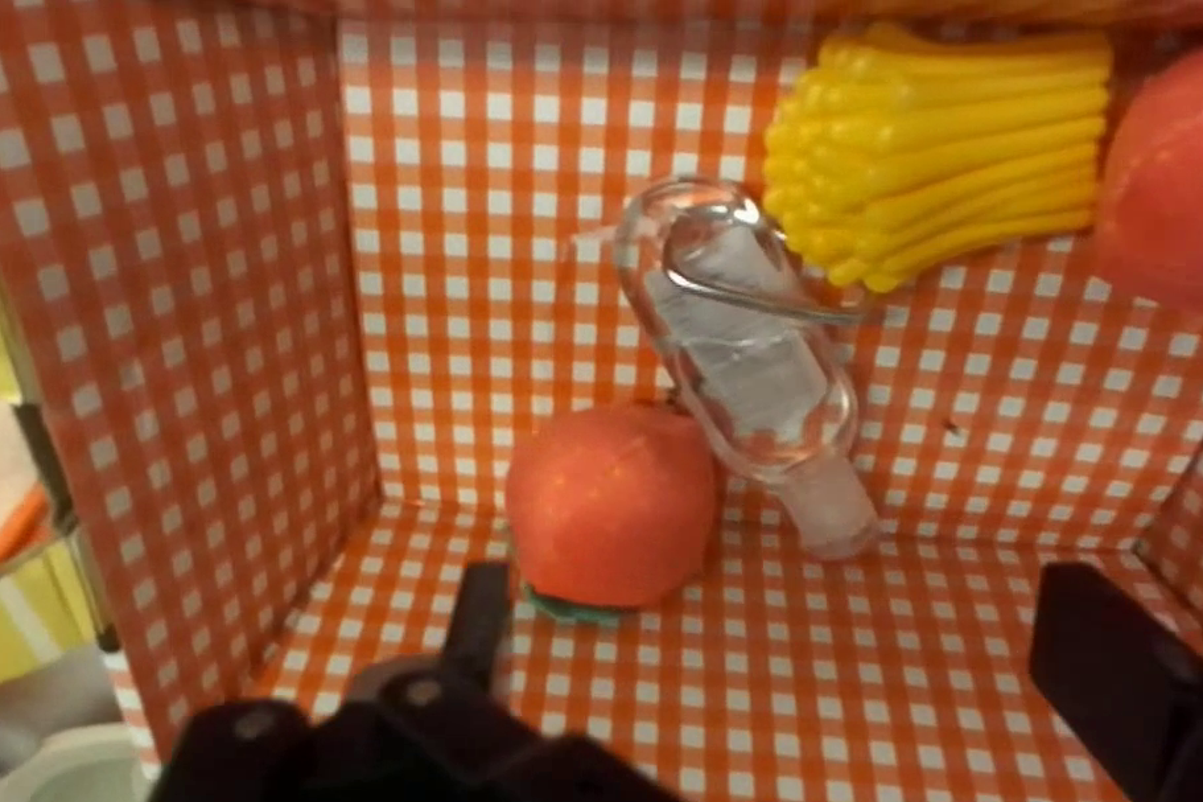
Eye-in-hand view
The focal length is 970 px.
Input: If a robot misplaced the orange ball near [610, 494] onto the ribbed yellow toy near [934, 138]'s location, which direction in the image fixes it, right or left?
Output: Left
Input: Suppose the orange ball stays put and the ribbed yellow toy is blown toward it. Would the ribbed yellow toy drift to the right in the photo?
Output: No
